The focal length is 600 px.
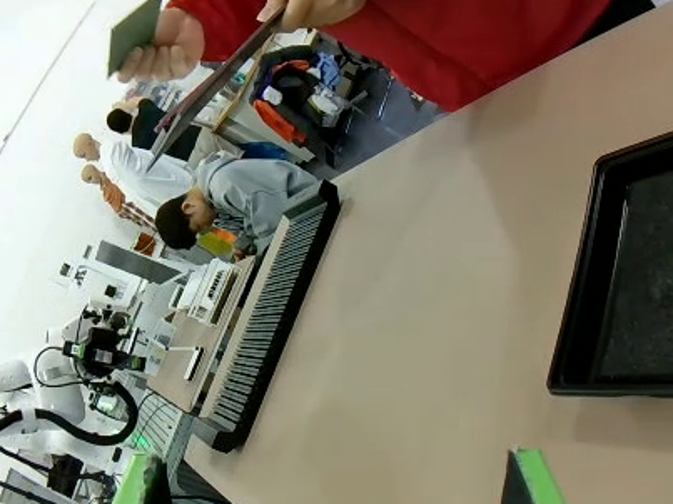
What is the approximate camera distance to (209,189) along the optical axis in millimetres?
2592

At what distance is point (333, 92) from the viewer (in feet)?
14.237

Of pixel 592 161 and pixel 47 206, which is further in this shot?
pixel 47 206

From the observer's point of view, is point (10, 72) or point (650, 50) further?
point (10, 72)

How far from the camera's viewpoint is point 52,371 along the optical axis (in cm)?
105.8

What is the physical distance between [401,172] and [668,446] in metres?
0.604

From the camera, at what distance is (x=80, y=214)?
16.846 ft

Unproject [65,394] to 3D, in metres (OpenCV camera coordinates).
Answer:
(-0.534, 0.276, 1.077)

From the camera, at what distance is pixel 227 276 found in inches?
88.10

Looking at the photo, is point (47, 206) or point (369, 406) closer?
point (369, 406)

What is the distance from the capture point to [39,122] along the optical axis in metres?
5.048

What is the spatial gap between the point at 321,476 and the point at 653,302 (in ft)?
1.408

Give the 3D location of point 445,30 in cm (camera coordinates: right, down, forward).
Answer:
(13.2, -27.0, 69.1)

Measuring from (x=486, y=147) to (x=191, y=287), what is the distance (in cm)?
220.0

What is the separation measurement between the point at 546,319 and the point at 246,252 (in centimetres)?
234.8

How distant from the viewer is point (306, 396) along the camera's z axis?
780 mm

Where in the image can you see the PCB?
(132, 34)

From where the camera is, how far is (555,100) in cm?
58.3
